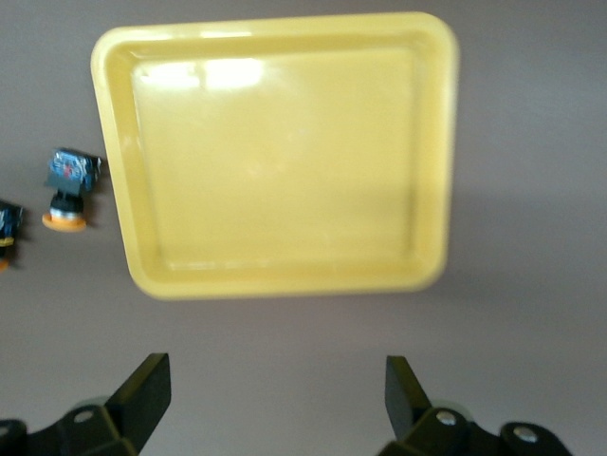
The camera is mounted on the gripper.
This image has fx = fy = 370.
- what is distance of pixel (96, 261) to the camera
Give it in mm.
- 418mm
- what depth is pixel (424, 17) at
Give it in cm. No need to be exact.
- 33cm
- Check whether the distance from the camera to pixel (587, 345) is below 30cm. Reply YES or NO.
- NO
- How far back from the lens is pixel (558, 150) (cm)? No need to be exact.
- 38cm
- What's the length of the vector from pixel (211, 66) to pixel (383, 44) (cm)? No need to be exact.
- 17cm
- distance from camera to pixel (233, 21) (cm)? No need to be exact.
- 35cm
